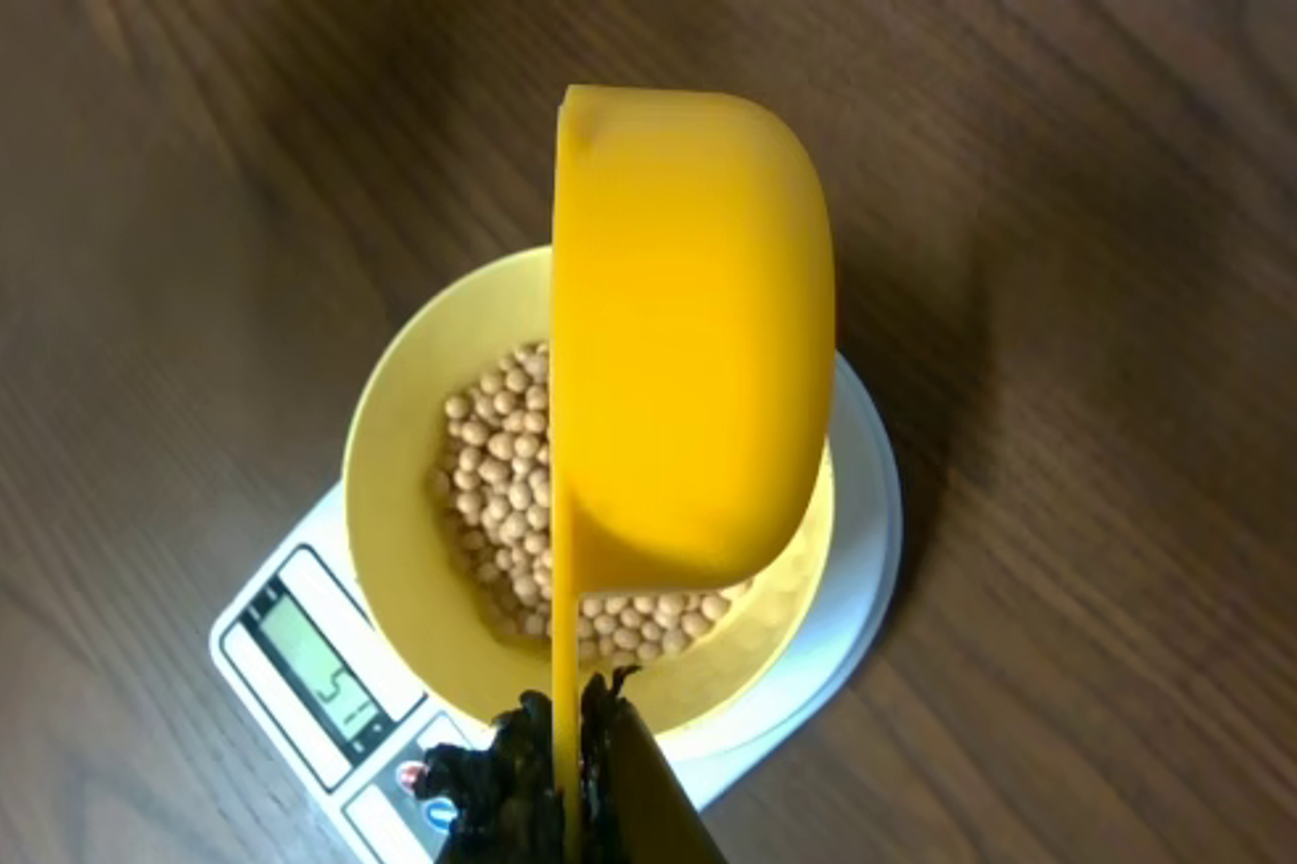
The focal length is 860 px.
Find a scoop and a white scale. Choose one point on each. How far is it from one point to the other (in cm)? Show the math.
Scoop: pixel (693, 281), depth ≈ 8.5 cm
White scale: pixel (347, 712), depth ≈ 28.7 cm
Difference across the image ≈ 12.9 cm
Depth difference = 28.7 − 8.5 = 20.2 cm
Distance = √(difference across the image² + depth difference²) = √(12.9² + 20.2²) = 24.0 cm
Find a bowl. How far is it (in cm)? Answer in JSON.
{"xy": [476, 664], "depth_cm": 22.2}
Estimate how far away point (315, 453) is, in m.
0.313
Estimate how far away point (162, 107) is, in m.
0.341
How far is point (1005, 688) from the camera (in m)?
0.247
